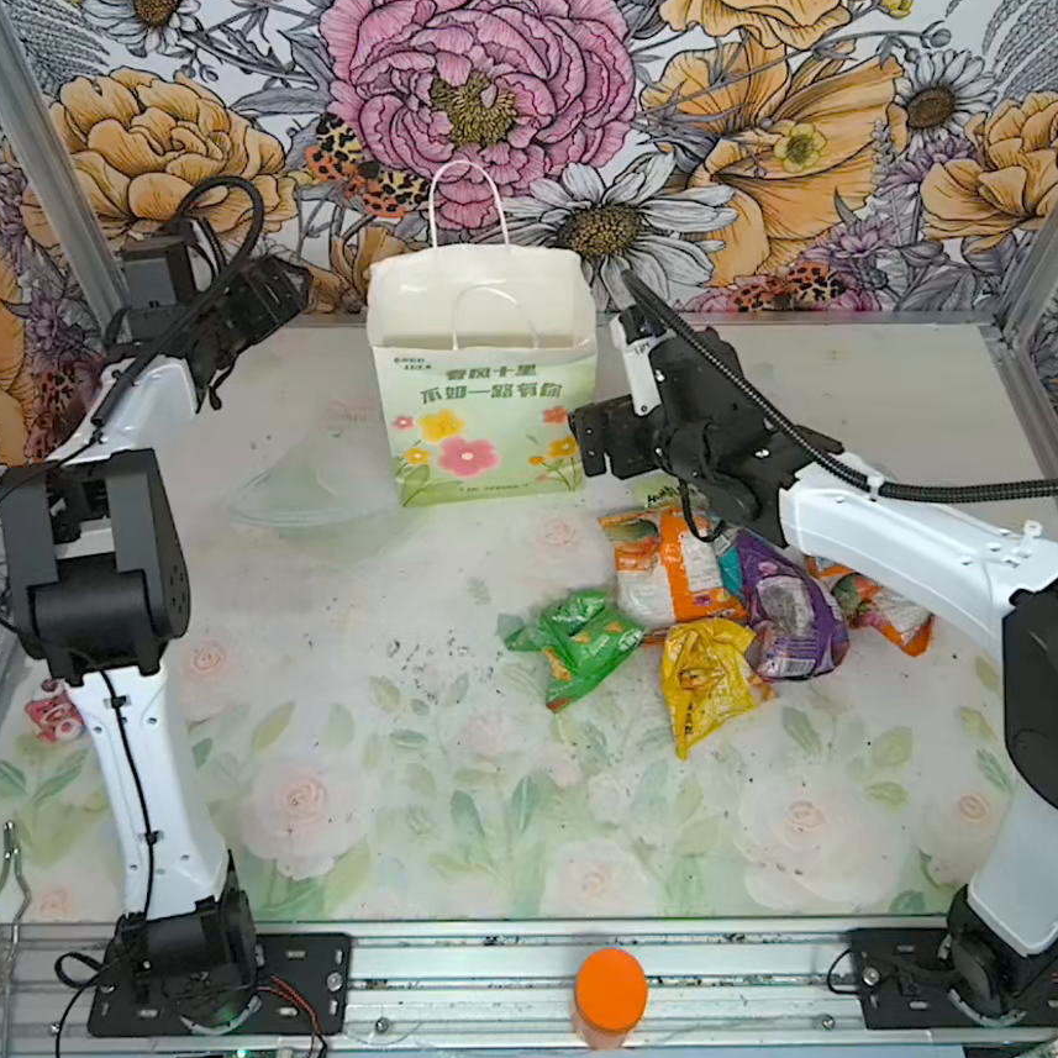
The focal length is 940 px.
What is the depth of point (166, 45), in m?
0.982
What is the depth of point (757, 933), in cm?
79.1
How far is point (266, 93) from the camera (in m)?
1.020
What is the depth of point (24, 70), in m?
0.986
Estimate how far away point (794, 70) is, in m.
1.011
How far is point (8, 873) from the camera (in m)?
0.810
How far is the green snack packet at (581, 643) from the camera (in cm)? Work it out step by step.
Edge pixels: (555, 604), (607, 682)
Physical size ≈ 9.2 cm
Size in the image = √((607 - 555)² + (682 - 604)²) = 94 px
Depth = focal length · physical size / size in the image = 940 · 9.2 / 94 = 92.0 cm
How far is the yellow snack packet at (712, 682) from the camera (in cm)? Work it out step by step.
Edge pixels: (665, 693), (759, 672)
Physical size ≈ 8.9 cm
Size in the image = √((759 - 665)² + (693 - 672)²) = 96 px
Depth = focal length · physical size / size in the image = 940 · 8.9 / 96 = 87.1 cm
